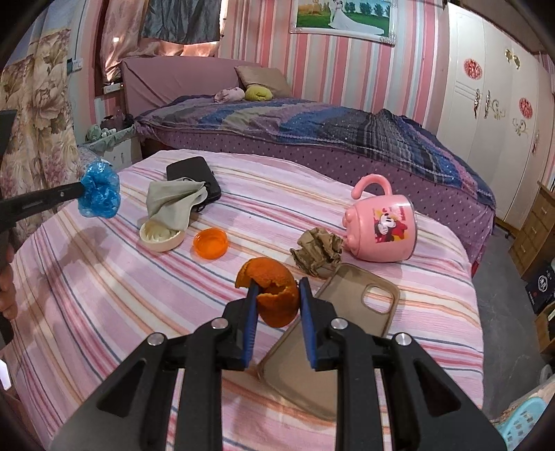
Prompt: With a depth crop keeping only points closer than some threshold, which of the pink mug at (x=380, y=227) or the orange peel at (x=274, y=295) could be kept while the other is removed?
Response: the orange peel

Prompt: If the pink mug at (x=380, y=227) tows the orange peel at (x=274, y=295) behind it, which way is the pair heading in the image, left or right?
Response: right

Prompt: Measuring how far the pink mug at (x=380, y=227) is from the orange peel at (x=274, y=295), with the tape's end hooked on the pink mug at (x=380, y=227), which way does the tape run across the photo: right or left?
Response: left

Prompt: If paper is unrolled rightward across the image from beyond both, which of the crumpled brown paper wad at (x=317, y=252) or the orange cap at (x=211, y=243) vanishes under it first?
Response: the orange cap

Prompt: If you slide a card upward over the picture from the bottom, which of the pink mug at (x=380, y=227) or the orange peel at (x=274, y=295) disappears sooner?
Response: the orange peel

